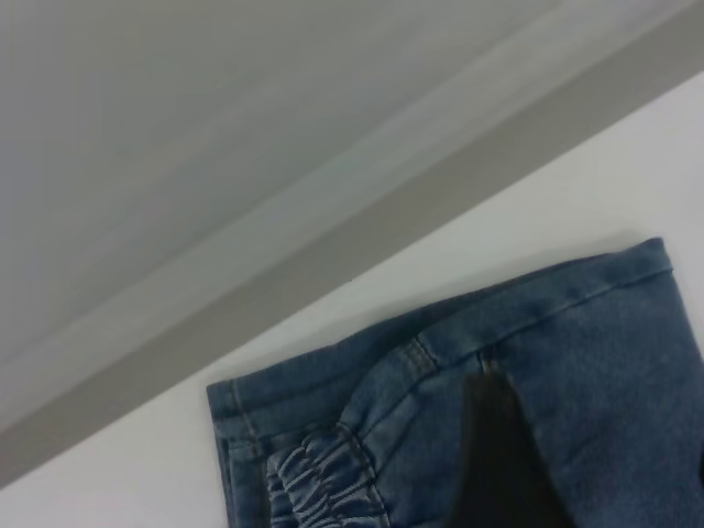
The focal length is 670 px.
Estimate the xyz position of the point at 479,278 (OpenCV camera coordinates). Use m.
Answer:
(0.070, 0.004, 0.393)

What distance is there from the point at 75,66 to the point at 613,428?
1.273 feet

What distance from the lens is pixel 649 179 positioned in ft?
1.288

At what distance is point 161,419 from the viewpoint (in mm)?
401

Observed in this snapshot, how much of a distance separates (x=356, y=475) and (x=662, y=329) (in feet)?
0.609

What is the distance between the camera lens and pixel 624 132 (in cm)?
40.1

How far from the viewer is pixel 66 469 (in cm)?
40.3

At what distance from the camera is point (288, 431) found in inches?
15.09

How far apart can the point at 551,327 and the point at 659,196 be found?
99 mm

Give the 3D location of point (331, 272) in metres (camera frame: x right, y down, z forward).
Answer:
(-0.017, 0.000, 0.413)

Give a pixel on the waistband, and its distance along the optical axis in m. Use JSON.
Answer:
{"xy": [325, 479], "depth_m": 0.376}

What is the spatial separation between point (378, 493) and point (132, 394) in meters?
0.162

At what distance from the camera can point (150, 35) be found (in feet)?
1.430

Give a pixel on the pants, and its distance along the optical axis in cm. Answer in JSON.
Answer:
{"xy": [593, 351], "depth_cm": 37.3}

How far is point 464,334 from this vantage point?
0.382m

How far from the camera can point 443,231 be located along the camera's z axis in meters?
0.403
